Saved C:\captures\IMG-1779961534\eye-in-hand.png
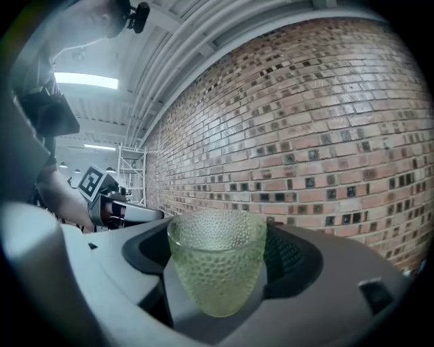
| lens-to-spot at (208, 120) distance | 80 centimetres |
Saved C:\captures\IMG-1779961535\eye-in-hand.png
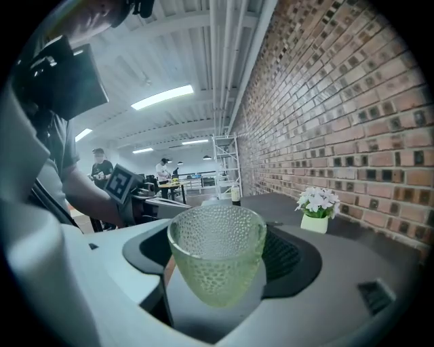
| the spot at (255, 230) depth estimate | 8 centimetres |
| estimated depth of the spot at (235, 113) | 238 centimetres |
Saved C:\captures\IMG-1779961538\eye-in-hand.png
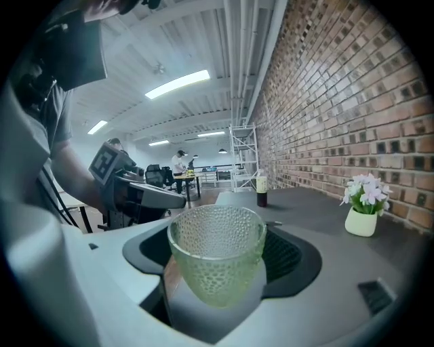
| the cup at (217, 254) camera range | 11 centimetres |
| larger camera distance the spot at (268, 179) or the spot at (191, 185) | the spot at (191, 185) |
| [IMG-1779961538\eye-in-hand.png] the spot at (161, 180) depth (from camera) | 237 centimetres |
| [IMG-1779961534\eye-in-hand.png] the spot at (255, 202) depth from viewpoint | 52 centimetres |
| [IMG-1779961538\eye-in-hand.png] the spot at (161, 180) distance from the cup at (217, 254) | 266 centimetres |
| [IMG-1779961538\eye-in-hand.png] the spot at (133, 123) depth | 319 centimetres |
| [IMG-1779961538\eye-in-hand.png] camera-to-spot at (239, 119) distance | 331 centimetres |
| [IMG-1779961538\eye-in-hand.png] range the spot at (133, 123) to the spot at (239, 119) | 407 centimetres |
